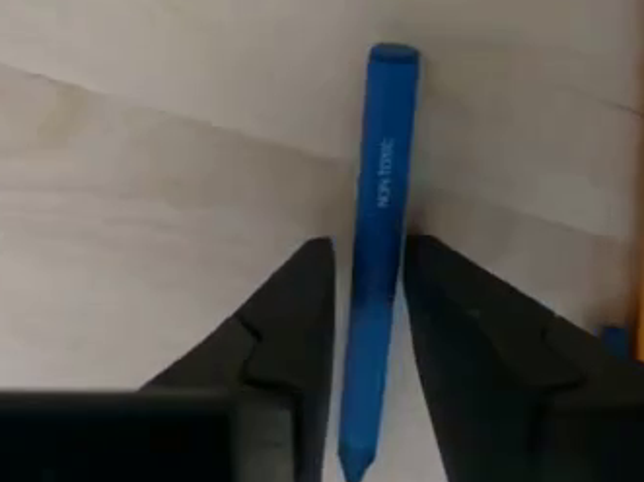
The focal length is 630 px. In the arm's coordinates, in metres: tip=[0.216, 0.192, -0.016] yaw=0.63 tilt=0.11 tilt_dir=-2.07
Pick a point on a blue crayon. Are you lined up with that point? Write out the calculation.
Blue crayon: pixel (372, 218)
Spot straight below the gripper: (368, 259)
Offset right in the image ≈ 0.001 m
Offset up in the image ≈ 0.013 m
Image right, in the arm's axes = (cos(yaw), sin(yaw)) = (cos(0.63), sin(0.63)) = (0.808, 0.589)
Image up, in the arm's axes = (-sin(yaw), cos(yaw)) = (-0.589, 0.808)
Move = offset right × image right + offset up × image up = 0.001 × (0.808, 0.589) + 0.013 × (-0.589, 0.808) = (-0.007, 0.011) m
Goal = tip + move = (0.216, 0.192) + (-0.007, 0.011) = (0.209, 0.203) m
Distance to move = √((-0.007)² + 0.011²) = 0.013 m
Lined up (within 0.02 m)? 0.013 < 0.02, so yes
